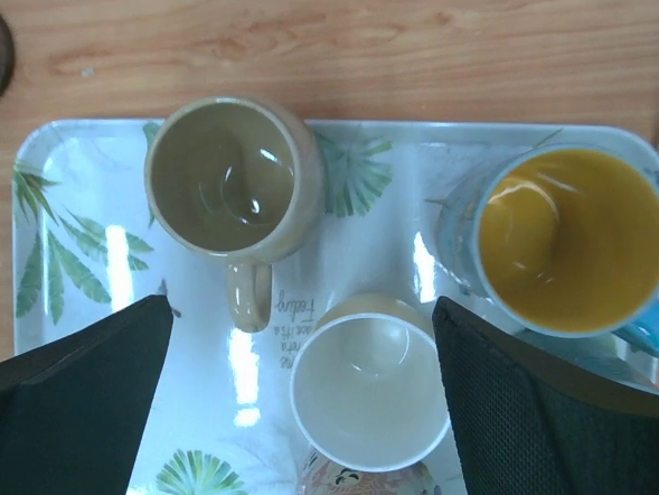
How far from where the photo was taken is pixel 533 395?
3.18 inches

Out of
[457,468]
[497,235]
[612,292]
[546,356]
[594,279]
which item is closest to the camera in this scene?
[546,356]

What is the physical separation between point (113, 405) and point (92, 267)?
0.28 m

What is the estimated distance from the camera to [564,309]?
24.5 cm

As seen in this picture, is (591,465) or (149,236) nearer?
(591,465)

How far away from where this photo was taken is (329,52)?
332mm

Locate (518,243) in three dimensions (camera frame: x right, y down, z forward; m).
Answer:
(0.124, -0.003, 0.318)

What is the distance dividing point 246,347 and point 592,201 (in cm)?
24.0

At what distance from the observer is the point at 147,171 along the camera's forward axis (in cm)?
25.2

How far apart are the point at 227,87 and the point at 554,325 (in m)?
0.26

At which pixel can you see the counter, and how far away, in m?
(406, 33), 0.326 m

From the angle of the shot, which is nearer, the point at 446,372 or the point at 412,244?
the point at 446,372

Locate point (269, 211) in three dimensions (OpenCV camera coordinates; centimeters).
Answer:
(-4.2, -2.5, 33.2)

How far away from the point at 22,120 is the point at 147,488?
11.81 inches

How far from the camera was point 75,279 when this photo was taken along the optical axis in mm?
360

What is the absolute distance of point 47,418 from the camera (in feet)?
0.27

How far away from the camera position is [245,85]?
0.34 meters

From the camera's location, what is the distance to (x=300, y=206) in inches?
9.90

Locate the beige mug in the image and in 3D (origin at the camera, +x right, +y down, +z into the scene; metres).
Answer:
(227, 179), at (-0.067, -0.045, 0.315)
